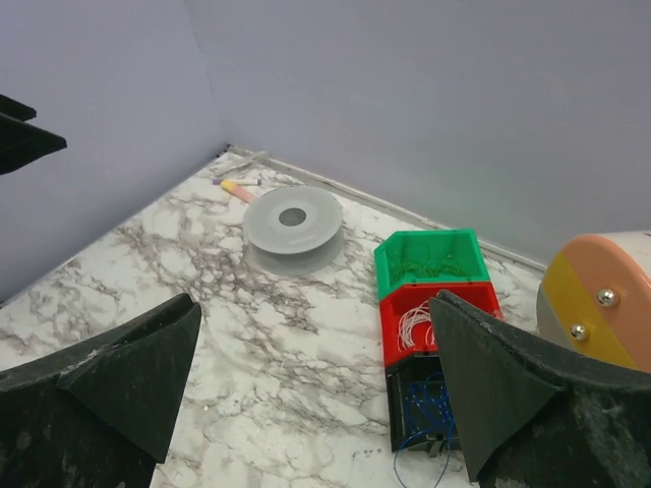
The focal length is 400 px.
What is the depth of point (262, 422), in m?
0.586
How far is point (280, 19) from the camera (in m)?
0.774
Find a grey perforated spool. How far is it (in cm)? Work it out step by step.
Location: (292, 224)
Endpoints: (245, 233), (341, 228)
Size in the image = √((341 − 245)² + (233 − 228)²) = 96 px
Actual size ≈ 18.4 cm
Distance = focal length × actual size / size in the image = 400 × 18.4 / 96 = 76.7 cm
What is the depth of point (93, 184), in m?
0.875
